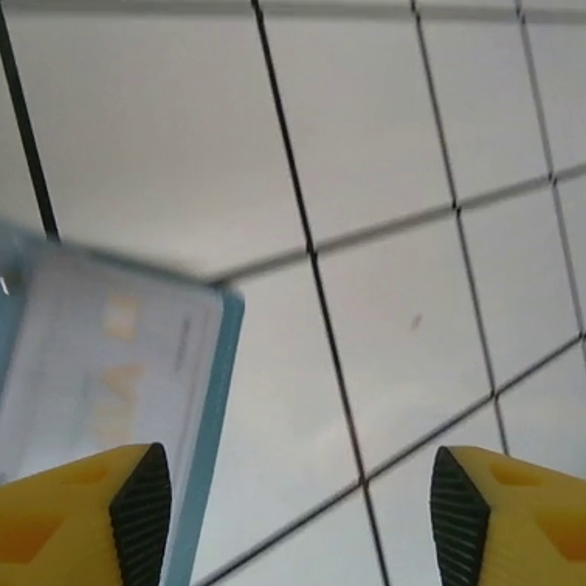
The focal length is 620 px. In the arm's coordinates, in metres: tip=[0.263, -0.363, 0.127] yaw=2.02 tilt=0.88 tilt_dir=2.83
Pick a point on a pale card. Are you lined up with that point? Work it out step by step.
Pale card: at (101, 371)
Spot straight below the gripper: (57, 404)
Offset right in the image ≈ 0.013 m
Offset up in the image ≈ 0.009 m
Image right, in the arm's axes = (cos(yaw), sin(yaw)) = (cos(2.02), sin(2.02)) = (-0.434, 0.901)
Image up, in the arm's axes = (-sin(yaw), cos(yaw)) = (-0.901, -0.434)
Move = offset right × image right + offset up × image up = 0.013 × (-0.434, 0.901) + 0.009 × (-0.901, -0.434) = (-0.014, 0.008) m
Target = tip + move = (0.263, -0.363) + (-0.014, 0.008) = (0.249, -0.355) m
Distance to move = √((-0.014)² + 0.008²) = 0.016 m
Lined up (within 0.02 m)? 0.016 < 0.02, so yes
